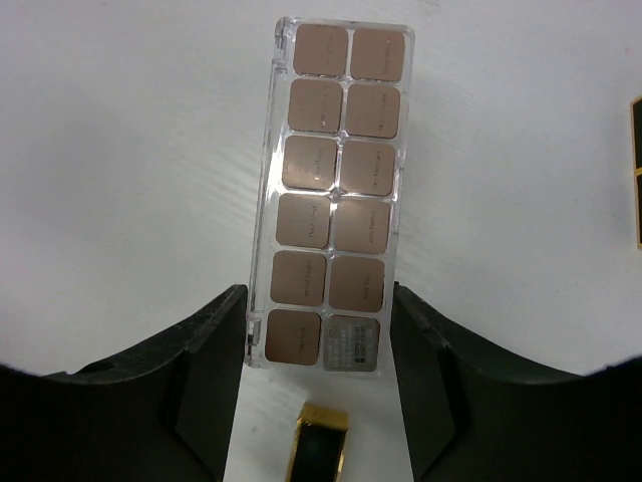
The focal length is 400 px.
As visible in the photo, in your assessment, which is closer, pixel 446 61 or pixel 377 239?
pixel 377 239

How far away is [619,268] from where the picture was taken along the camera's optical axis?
0.593 ft

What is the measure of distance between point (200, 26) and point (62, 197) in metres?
0.12

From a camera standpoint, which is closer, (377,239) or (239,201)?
(377,239)

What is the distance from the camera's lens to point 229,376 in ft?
0.38

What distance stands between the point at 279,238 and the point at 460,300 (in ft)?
0.32

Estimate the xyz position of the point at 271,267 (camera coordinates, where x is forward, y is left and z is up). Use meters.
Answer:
(0.139, 0.016, -0.010)

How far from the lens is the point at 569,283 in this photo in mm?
182

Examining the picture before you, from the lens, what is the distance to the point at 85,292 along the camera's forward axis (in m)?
0.20

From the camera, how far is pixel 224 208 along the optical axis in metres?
0.20

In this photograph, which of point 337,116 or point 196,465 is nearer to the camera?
point 196,465

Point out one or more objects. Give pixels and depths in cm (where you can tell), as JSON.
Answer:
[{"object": "black-and-gold lipstick", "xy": [319, 457], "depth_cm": 16.4}, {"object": "clear palette", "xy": [336, 191]}]

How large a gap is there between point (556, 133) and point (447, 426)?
0.17m

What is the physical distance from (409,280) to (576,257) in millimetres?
78

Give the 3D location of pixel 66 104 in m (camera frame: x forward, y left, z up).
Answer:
(0.212, 0.136, 0.073)

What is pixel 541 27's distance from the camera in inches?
7.66

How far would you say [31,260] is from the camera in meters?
0.20

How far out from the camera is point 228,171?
0.658ft
